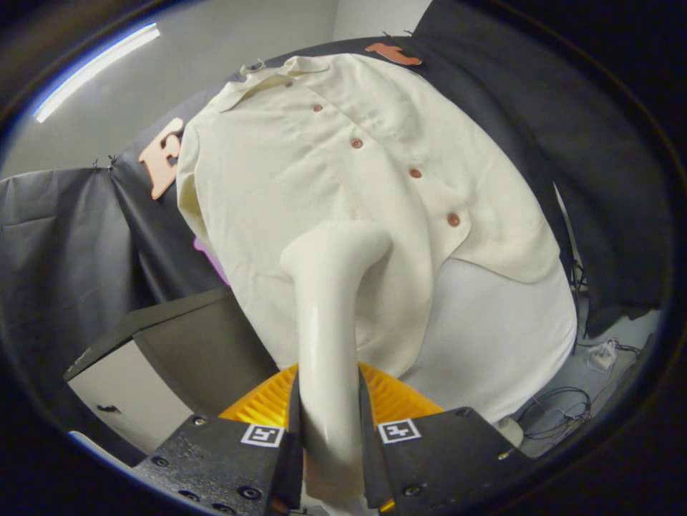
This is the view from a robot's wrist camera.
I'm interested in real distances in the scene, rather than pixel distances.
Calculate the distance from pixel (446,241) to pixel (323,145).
about 19 cm
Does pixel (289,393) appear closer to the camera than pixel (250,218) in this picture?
yes
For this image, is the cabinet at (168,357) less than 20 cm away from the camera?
yes
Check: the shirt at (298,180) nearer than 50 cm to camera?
yes
